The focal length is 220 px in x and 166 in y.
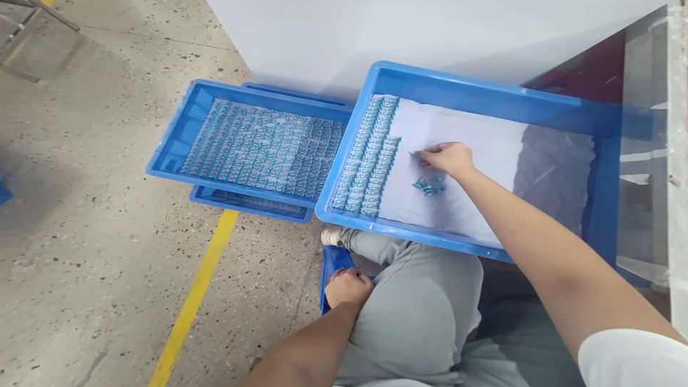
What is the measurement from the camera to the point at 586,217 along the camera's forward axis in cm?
55.1

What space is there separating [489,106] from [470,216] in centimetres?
34.1

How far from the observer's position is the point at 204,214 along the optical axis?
1.003 meters

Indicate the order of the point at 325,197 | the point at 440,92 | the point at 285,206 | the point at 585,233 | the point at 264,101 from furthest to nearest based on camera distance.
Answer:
the point at 285,206, the point at 264,101, the point at 585,233, the point at 440,92, the point at 325,197

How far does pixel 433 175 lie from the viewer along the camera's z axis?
1.724 feet

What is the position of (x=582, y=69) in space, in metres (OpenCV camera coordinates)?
(0.847, -0.584, 0.763)

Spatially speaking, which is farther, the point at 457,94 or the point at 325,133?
the point at 325,133

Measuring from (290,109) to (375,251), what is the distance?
2.166 feet

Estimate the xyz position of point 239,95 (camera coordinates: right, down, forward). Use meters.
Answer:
(-0.364, -0.447, 0.698)

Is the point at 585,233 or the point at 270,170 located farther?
the point at 270,170

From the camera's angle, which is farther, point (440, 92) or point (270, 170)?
point (270, 170)

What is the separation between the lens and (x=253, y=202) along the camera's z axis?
2.883ft

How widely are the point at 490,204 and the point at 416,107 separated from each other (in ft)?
1.077

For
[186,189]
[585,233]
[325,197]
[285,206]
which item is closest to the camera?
[325,197]

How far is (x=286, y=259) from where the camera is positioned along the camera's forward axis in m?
1.015

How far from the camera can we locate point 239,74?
992 millimetres

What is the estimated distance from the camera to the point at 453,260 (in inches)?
19.49

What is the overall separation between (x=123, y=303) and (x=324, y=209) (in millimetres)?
1226

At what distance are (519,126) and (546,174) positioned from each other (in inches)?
6.23

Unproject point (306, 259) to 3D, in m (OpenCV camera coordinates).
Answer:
(-0.168, 0.366, 1.026)

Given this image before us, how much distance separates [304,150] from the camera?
757 mm

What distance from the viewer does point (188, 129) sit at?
2.303 ft

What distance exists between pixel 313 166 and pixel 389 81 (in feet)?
1.349
